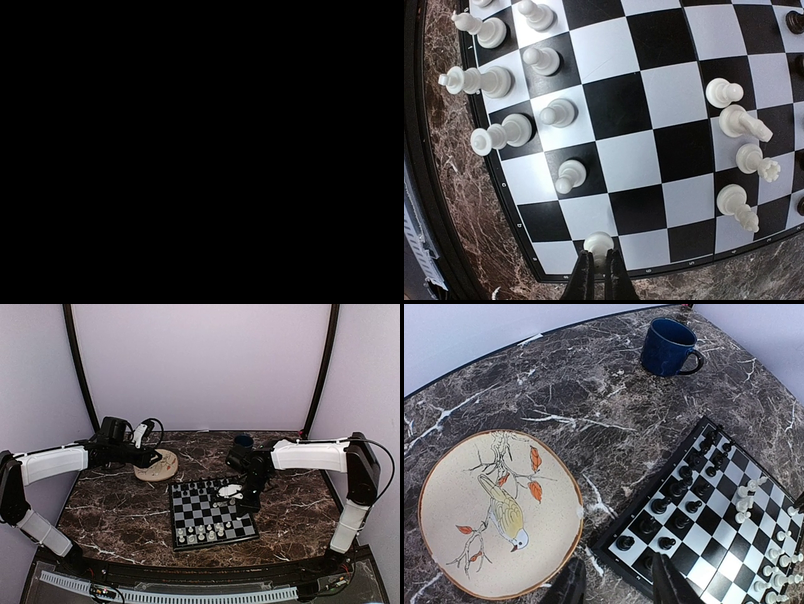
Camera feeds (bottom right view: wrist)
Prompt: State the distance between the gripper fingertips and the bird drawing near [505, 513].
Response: That's about 19.7 cm.

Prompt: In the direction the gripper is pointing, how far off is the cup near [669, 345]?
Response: 32.9 cm ahead.

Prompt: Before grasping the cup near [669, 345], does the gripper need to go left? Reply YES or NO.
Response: NO.

